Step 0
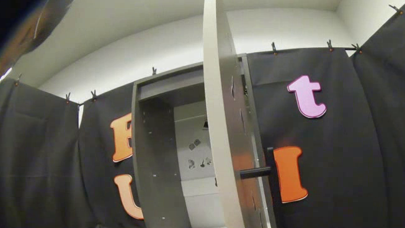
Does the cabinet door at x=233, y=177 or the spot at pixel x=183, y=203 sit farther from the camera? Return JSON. {"estimate": "spot at pixel x=183, y=203"}
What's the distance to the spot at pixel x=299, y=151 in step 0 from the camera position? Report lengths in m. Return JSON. {"estimate_m": 0.351}
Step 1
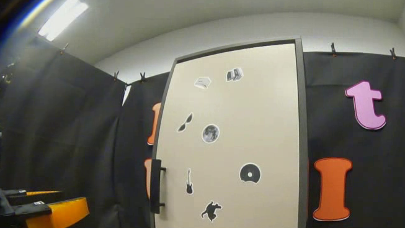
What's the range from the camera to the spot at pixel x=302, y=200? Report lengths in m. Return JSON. {"estimate_m": 0.278}
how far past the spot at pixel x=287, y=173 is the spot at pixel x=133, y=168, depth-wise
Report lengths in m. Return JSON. {"estimate_m": 0.605}
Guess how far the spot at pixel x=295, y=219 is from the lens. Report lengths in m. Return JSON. {"estimate_m": 0.269}
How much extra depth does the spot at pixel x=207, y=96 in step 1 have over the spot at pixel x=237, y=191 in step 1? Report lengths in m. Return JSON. {"estimate_m": 0.123}
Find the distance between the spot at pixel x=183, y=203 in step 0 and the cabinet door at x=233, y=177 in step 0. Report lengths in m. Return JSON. {"estimate_m": 0.262}
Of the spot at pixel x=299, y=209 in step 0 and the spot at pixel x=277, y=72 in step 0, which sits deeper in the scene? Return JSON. {"estimate": "spot at pixel x=277, y=72 in step 0"}
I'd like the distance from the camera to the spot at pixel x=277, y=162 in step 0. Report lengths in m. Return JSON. {"estimate_m": 0.356}
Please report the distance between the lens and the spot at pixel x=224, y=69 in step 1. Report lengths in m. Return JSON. {"estimate_m": 0.481}
